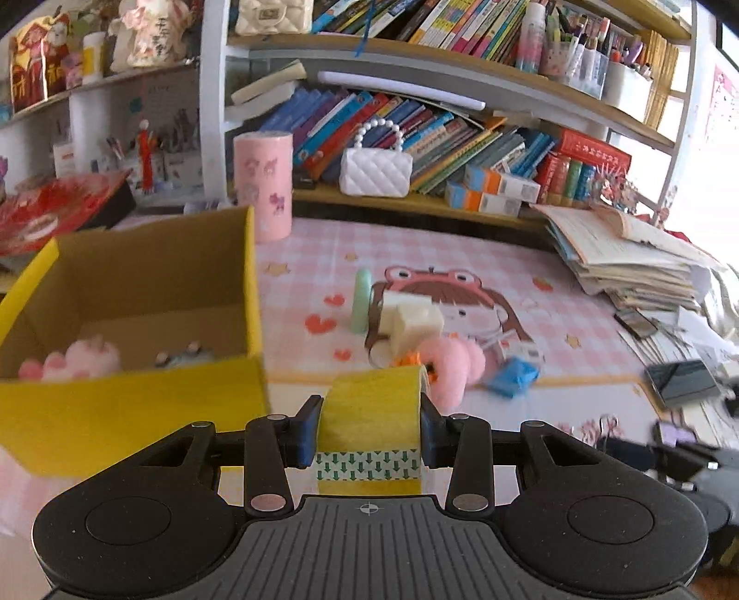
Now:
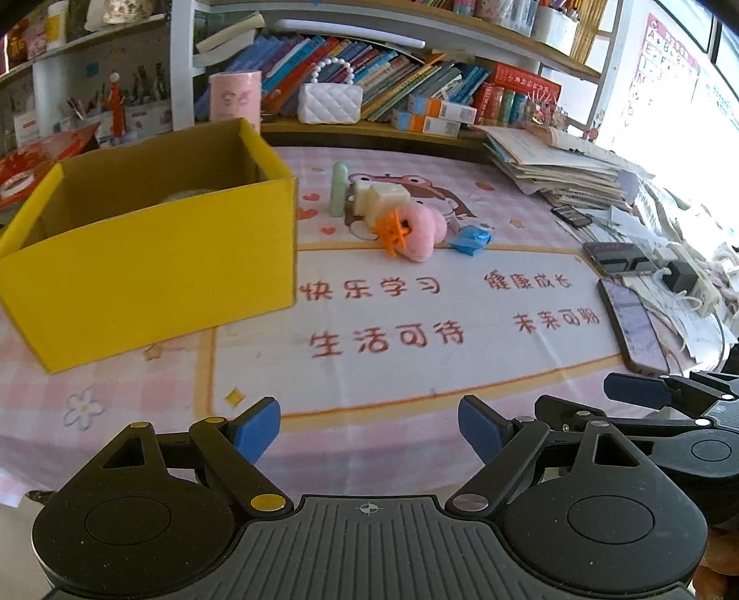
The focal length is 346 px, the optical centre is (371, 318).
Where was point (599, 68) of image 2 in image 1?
[673, 136]
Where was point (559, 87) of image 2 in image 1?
[629, 157]
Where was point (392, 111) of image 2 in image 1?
[446, 184]
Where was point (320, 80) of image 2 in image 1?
[365, 144]
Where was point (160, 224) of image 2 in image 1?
[102, 395]
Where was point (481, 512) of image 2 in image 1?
on the gripper
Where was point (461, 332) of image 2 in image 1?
hidden
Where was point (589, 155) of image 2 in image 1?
[661, 248]
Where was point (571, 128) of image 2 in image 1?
[640, 206]
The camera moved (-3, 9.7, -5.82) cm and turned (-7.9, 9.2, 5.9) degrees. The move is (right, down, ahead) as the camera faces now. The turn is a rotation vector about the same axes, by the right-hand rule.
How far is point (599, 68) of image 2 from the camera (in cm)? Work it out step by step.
In image 1: (673, 136)
Lens distortion: too large to triangulate
Estimated depth ~ 56.4 cm
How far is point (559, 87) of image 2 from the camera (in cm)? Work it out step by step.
In image 1: (629, 157)
Lens distortion: too large to triangulate
Estimated depth ~ 65.7 cm
